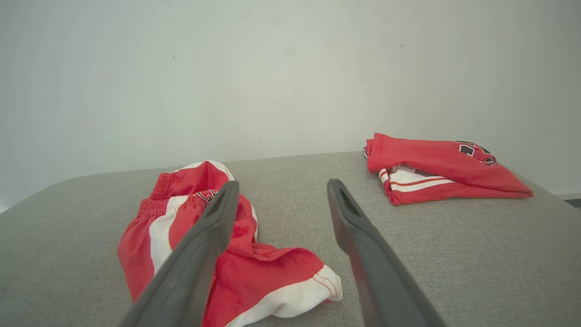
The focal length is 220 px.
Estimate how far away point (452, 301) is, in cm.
18.4
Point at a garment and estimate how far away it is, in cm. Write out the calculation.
Location: (430, 170)
Edge pixels: (368, 167), (520, 181)
Apparent span = sqrt((520 - 368)**2 + (181 - 167)**2) = 153 px
True span ~ 20.7 cm
Depth = focal length * true span / apparent span = 220 * 20.7 / 153 = 29.8 cm
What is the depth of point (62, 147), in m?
0.705
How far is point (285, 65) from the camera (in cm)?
55.7
